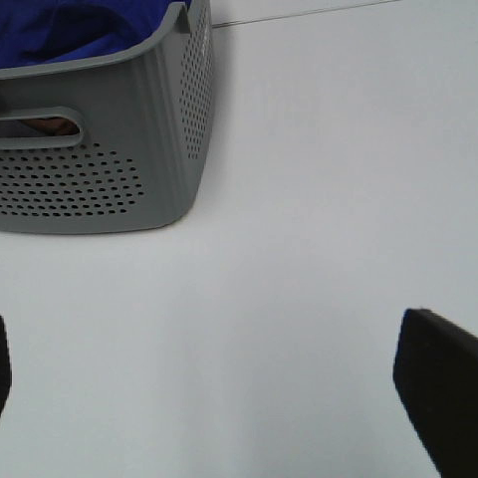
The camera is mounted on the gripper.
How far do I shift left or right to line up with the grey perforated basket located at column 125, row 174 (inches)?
left: 2.3
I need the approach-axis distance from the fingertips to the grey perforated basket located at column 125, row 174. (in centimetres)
28.7
